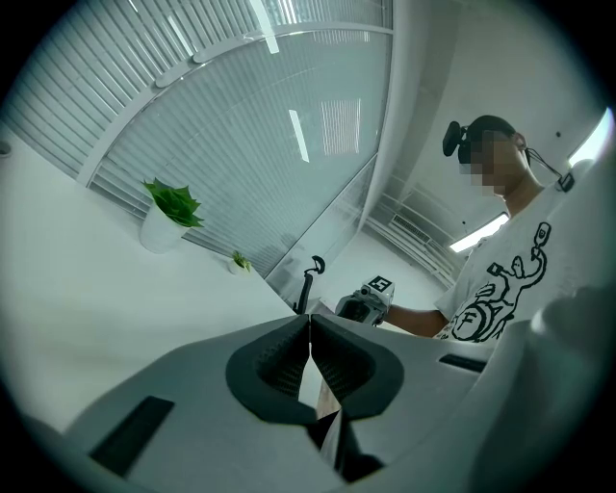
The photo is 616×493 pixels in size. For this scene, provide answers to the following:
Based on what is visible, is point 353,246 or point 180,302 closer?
point 180,302

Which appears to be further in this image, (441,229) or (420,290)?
(420,290)

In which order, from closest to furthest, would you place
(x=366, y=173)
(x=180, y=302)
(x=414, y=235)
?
(x=180, y=302) → (x=366, y=173) → (x=414, y=235)

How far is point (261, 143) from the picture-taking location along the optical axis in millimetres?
455

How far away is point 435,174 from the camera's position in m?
1.857

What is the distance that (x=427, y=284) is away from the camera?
10.064 feet

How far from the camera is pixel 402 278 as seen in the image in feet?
10.427

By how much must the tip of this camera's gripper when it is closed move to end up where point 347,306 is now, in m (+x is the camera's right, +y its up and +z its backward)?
(0.104, -0.108, -0.262)

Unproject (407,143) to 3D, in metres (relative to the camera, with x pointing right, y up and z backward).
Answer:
(1.712, 1.757, -1.870)

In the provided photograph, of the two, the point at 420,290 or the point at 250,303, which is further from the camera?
the point at 420,290

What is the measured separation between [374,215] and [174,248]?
383.9cm

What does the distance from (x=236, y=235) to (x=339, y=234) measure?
176.8cm

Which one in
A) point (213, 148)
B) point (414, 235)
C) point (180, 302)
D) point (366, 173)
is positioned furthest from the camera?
point (414, 235)

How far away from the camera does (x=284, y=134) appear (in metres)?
0.494

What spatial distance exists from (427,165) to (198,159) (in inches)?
118.72

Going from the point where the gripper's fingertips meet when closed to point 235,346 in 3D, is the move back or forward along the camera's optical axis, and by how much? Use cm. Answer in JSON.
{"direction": "back", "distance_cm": 4.9}

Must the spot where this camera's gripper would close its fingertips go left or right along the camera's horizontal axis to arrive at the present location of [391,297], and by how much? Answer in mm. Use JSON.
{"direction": "right", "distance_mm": 227}

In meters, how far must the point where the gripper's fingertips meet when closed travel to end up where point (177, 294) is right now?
0.309

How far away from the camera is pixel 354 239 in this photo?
3605mm

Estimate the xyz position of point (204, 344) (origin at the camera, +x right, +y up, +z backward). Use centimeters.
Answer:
(-5.3, -5.0, -5.8)

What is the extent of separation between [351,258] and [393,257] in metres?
1.104

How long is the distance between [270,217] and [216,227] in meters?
0.302

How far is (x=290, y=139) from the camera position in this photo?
1.740ft

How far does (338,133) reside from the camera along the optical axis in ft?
2.348

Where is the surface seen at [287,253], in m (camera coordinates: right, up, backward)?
(-0.158, -0.053, -1.184)

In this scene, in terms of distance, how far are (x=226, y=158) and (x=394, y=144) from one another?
7.226 feet

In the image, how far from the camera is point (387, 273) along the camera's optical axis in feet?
10.668
